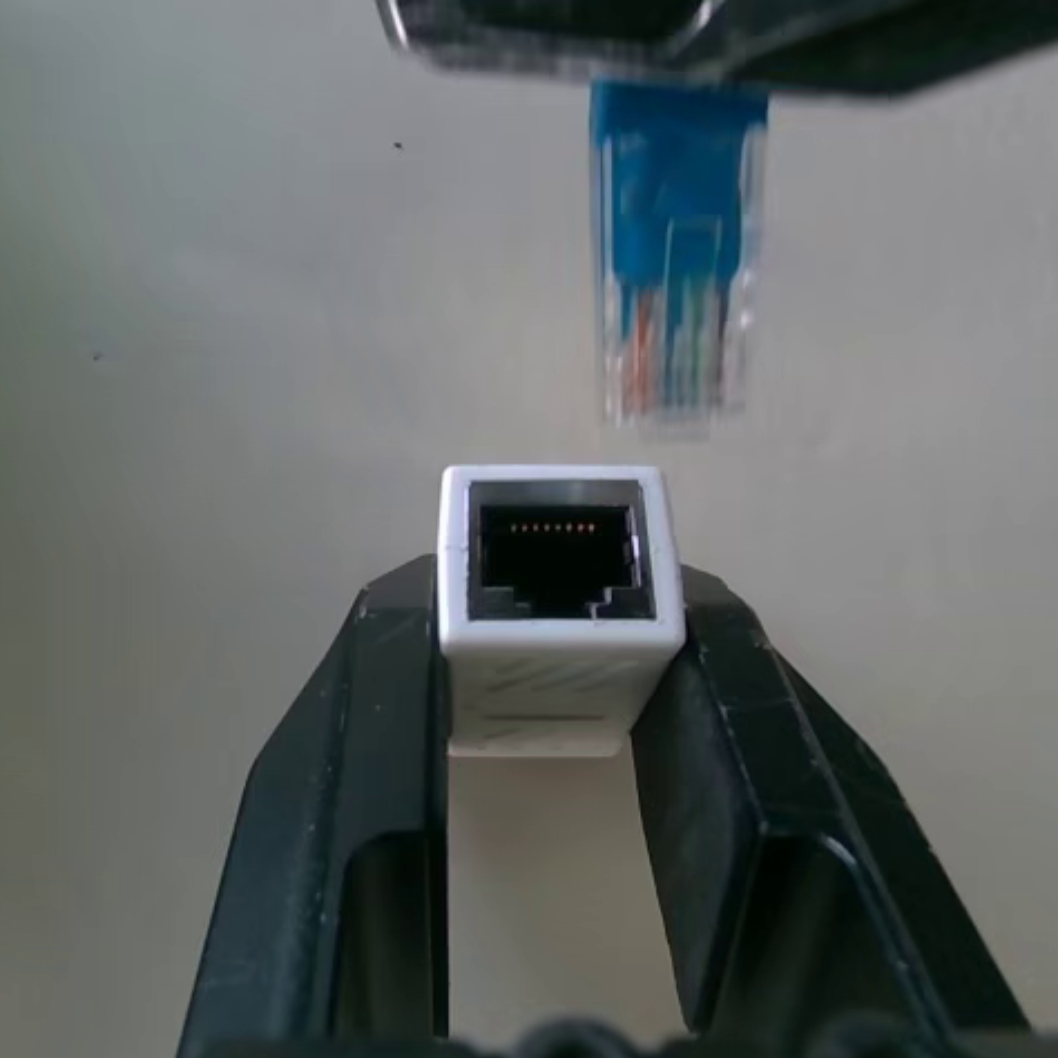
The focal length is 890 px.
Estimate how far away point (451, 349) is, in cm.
11.2
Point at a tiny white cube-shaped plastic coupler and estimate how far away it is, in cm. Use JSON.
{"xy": [556, 570], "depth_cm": 8.4}
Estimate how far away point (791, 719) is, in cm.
6.9
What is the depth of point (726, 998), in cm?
6.9
